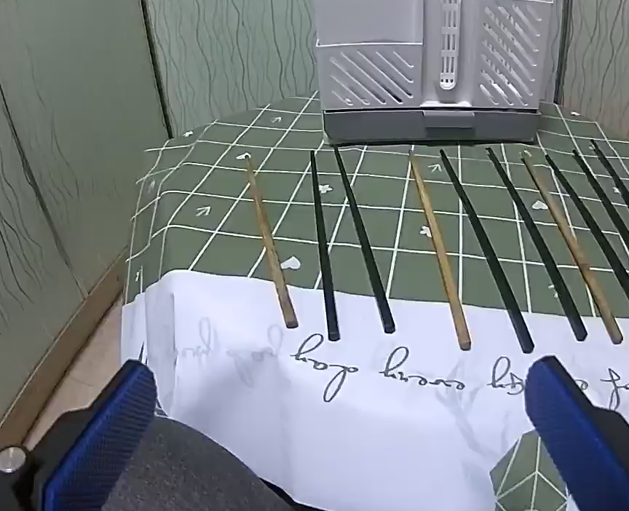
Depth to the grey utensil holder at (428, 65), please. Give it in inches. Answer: 16.2
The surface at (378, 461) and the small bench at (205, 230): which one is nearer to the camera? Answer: surface at (378, 461)
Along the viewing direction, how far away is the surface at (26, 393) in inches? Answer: 26.9
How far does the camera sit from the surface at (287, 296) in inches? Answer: 11.7
